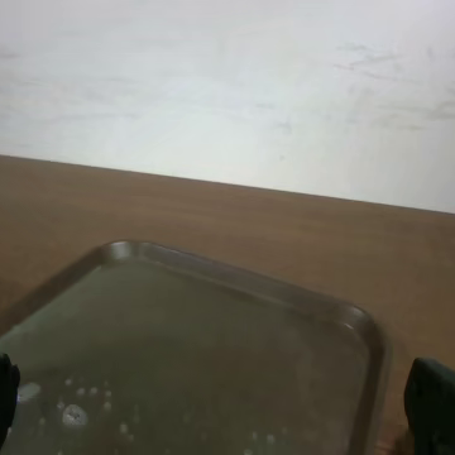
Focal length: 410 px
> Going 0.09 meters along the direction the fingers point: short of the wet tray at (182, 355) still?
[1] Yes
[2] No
[1]
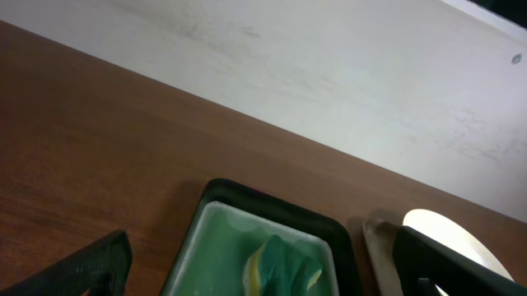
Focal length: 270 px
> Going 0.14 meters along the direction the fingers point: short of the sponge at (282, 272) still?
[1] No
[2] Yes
[1]
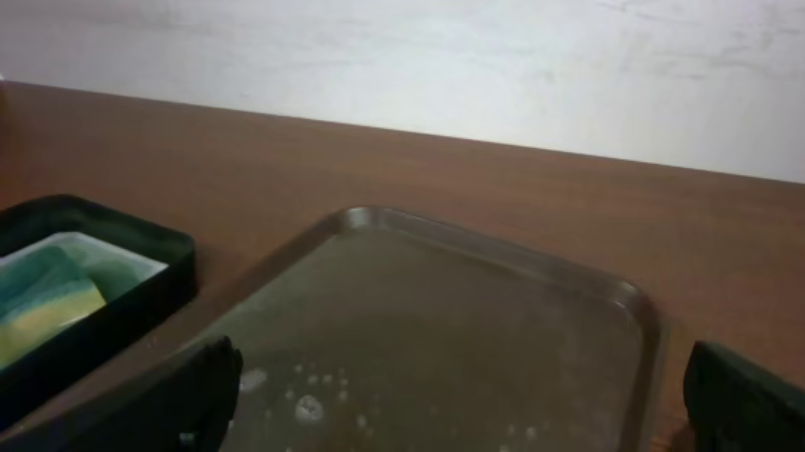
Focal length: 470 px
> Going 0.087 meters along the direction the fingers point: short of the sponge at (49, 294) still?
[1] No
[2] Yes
[2]
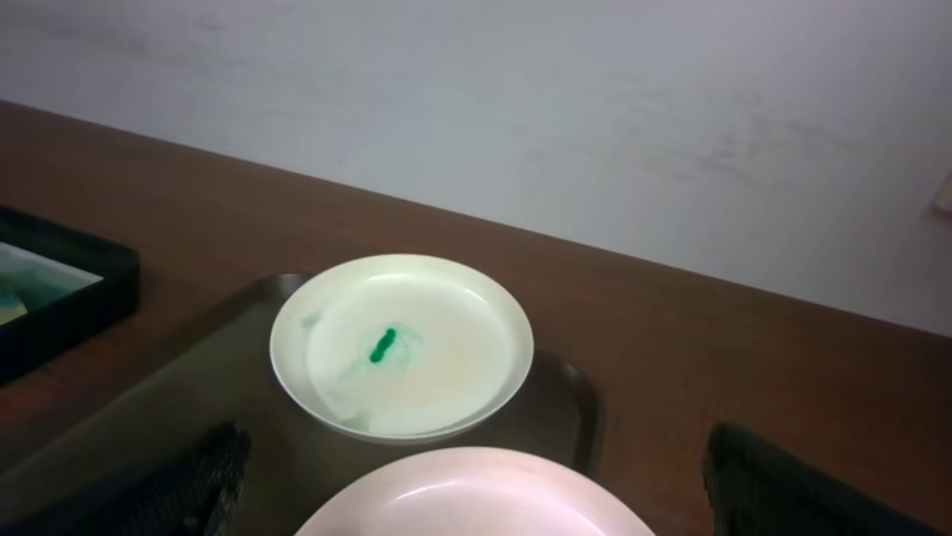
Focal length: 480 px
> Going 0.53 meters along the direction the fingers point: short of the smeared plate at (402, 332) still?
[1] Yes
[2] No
[2]
